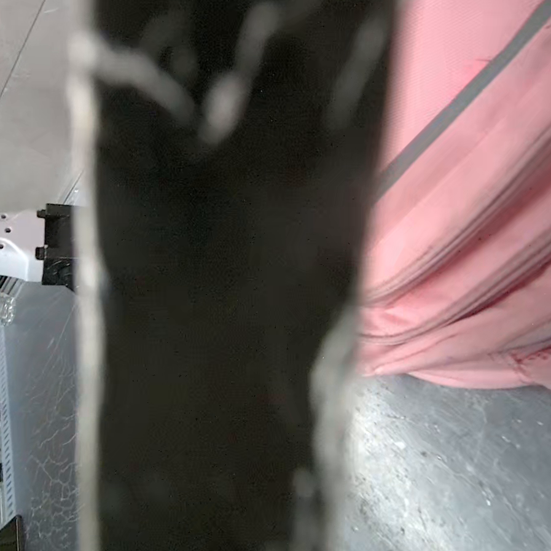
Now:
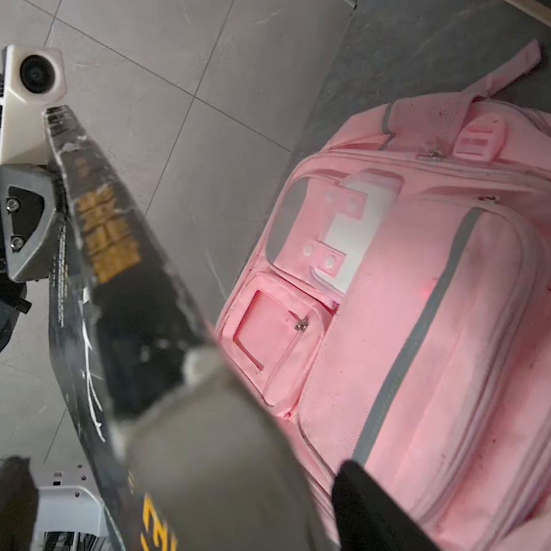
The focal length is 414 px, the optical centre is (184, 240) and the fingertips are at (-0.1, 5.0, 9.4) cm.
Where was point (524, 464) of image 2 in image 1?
[509, 264]
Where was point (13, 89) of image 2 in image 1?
out of view
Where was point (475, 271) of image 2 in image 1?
[544, 57]
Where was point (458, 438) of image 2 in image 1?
[453, 234]
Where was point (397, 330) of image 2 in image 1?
[413, 113]
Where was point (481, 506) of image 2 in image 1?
[443, 293]
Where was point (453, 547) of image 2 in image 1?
[399, 321]
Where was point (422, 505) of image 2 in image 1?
[388, 287]
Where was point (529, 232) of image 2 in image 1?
out of view
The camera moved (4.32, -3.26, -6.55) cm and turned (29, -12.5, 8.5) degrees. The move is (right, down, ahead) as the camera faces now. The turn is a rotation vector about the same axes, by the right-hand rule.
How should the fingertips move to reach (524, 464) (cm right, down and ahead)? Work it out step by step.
In image 1: (509, 264)
Lens distortion: small
Without the rotation = (509, 264) rotated by (-29, 12.5, -8.5) degrees = (788, 457)
Disparity in x = 788 − 524 = 264 px
Pixels from centre = 788 − 184 = 604 px
Depth = (focal length × move right − pixels from centre × move ahead) ÷ disparity = (414 × 4.32 − 604 × (-6.55)) ÷ 264 = (1788.48 − (-3956.2)) ÷ 264 = 5744.68 ÷ 264 = 21.8 cm
Right of the camera ≈ 18.1 cm
Down from the camera ≈ 11.1 cm
From the fingertips = (right, down, depth) − fingertips = (18.1, 11.1, 21.8) − (-0.1, 5.0, 9.4) = (18.2, 6.1, 12.4) cm
Would the fingertips close on that exact spot? no
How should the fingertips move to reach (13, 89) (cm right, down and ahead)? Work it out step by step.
In image 1: out of view, so can't triangulate
Depth ≈ 25.5 cm
Right of the camera ≈ -10.5 cm
Down from the camera ≈ -8.8 cm
From the fingertips = (right, down, depth) − fingertips = (-10.5, -8.8, 25.5) − (-0.1, 5.0, 9.4) = (-10.4, -13.8, 16.1) cm
Would the fingertips close on that exact spot? no
